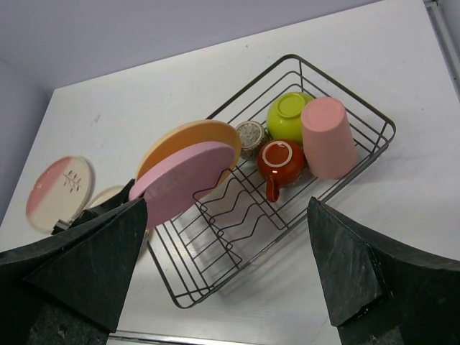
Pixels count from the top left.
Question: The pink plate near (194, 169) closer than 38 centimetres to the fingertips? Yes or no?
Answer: Yes.

